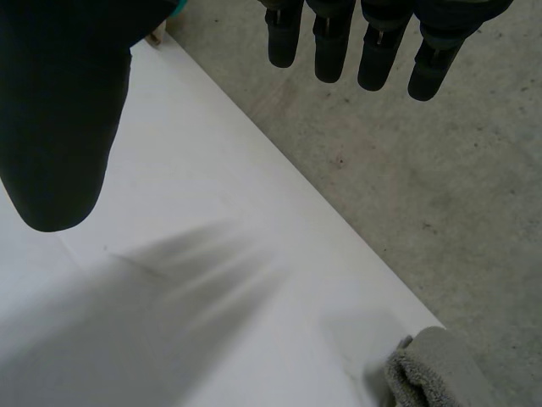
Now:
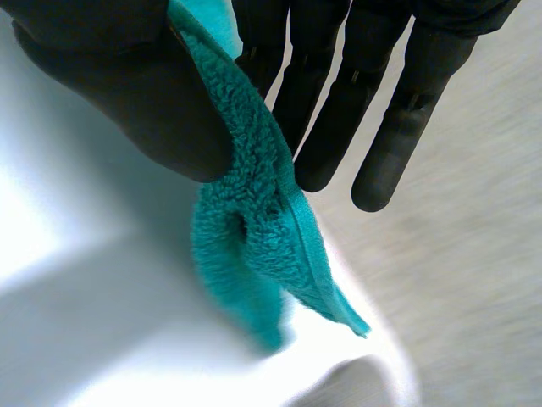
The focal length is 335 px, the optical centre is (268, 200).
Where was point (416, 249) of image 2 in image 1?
[453, 226]
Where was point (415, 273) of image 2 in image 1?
[457, 250]
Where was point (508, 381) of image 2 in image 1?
out of view
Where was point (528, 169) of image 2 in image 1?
out of view
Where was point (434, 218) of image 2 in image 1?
[464, 191]
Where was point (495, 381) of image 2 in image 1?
out of view
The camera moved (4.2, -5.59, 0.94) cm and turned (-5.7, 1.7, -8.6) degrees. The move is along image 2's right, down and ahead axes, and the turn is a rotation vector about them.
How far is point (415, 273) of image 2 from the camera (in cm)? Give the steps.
In image 1: (457, 250)
Lens distortion: small
With the camera's turn undone = (457, 250) rotated by (5.7, -1.7, 8.6) degrees = (435, 242)
Disparity in y = 242 - 273 = -31 px
Pixels from centre = 242 - 200 = 42 px
Depth = (focal length × move down - pixels from centre × move ahead) / disparity = (335 × (-5.59) - 42 × 0.94) / (-31) = (-1872.65 - 39.48) / (-31) = -1912.13 / (-31) = 61.7 cm
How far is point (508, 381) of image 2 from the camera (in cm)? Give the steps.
In image 1: out of view, so can't triangulate
Estimated depth ≈ 58.1 cm
